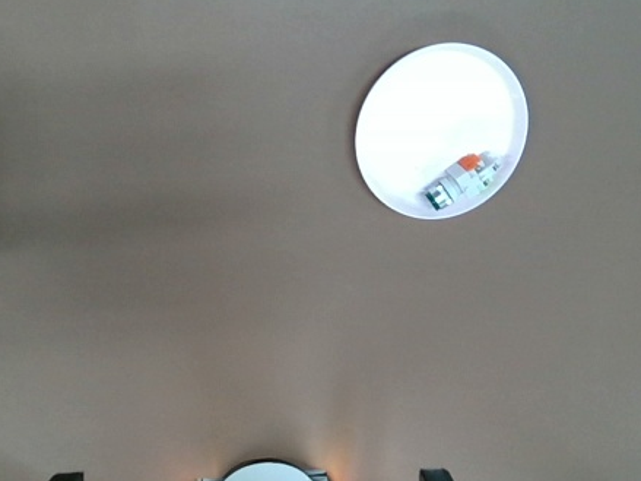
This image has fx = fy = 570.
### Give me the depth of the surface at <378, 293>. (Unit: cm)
69.4 cm.

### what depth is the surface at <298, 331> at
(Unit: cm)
70.1 cm.

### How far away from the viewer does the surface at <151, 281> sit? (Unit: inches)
25.6 in.

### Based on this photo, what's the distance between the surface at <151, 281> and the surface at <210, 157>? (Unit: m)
0.165 m.

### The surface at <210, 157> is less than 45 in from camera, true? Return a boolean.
True

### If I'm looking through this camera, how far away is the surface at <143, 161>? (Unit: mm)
597 mm.

